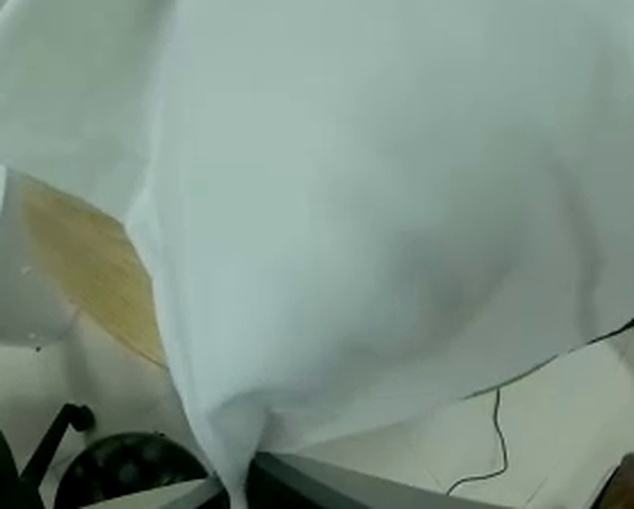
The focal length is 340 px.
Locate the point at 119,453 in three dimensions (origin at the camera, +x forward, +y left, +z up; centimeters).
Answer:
(50.3, 35.2, -36.8)

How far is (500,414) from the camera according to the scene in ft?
2.806

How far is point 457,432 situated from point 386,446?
19.5 centimetres

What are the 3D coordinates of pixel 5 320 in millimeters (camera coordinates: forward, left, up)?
(557, 678, -135)

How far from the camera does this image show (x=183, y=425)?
72.2 centimetres

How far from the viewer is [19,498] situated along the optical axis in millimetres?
256

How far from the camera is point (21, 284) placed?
57.8 centimetres

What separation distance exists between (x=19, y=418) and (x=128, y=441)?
492 mm

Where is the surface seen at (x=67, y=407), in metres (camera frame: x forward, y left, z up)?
(0.642, 0.593, -0.369)

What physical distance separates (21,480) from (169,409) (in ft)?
1.531

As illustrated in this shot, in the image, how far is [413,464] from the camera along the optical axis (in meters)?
0.766

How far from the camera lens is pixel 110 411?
715mm

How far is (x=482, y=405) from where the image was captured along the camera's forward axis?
2.842 feet

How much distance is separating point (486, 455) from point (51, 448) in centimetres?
107.8

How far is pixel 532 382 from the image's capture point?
915mm

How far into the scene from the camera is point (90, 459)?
0.487m
